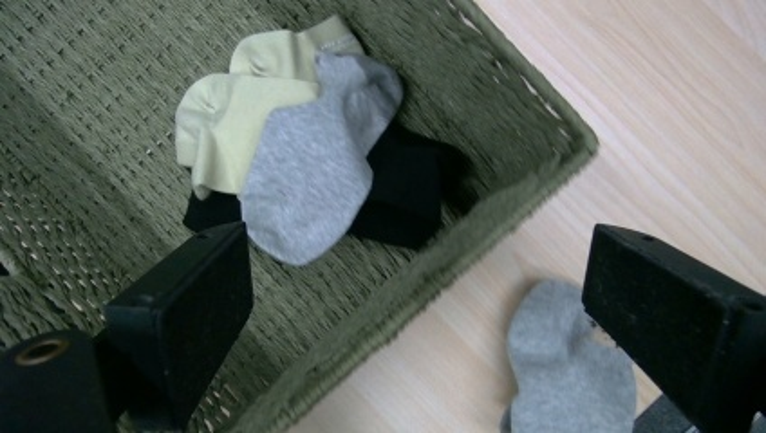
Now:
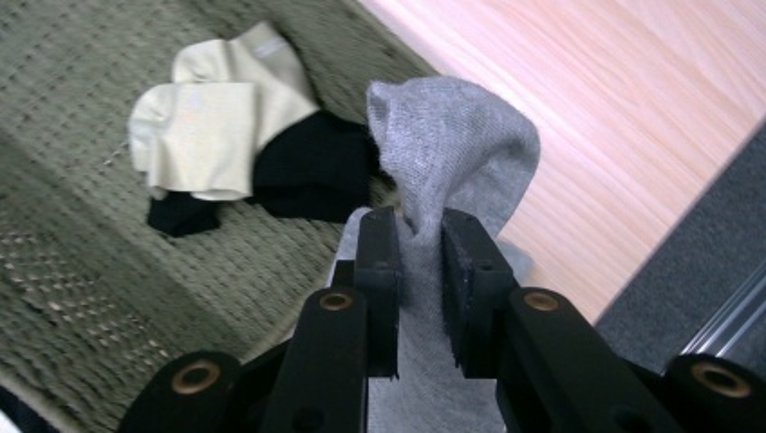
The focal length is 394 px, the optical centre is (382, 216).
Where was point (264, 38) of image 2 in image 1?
[334, 34]
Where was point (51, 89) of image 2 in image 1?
[99, 67]
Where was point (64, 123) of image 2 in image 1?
[108, 105]
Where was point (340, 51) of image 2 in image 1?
[422, 55]
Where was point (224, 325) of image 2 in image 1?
[253, 343]
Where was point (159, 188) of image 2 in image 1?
[204, 187]
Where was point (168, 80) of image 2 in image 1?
[225, 69]
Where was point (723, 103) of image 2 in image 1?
out of view
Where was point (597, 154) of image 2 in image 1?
[688, 197]
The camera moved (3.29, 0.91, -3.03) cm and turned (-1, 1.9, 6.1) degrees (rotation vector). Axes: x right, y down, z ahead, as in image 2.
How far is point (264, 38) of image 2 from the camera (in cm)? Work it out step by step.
Same point in image 1: (334, 34)
Lens distortion: small
With the camera's turn undone = (334, 34) rotated by (1, -1.9, -6.1) degrees = (301, 32)
Parallax in x = 301 - 264 = 37 px
Pixels from centre = 301 - 382 = -81 px
Depth = (focal length × move right - pixels from centre × move ahead) / parallax = (394 × 3.29 - (-81) × (-3.03)) / 37 = (1296.26 - 245.43) / 37 = 1050.83 / 37 = 28.4 cm
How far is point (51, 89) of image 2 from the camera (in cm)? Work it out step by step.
Same point in image 1: (99, 67)
Lens distortion: small
With the camera's turn undone = (99, 67) rotated by (1, -1.9, -6.1) degrees = (62, 88)
Parallax in x = 62 - 51 = 11 px
Pixels from centre = 62 - 382 = -320 px
Depth = (focal length × move right - pixels from centre × move ahead) / parallax = (394 × 3.29 - (-320) × (-3.03)) / 11 = (1296.26 - 969.6) / 11 = 326.66 / 11 = 29.7 cm
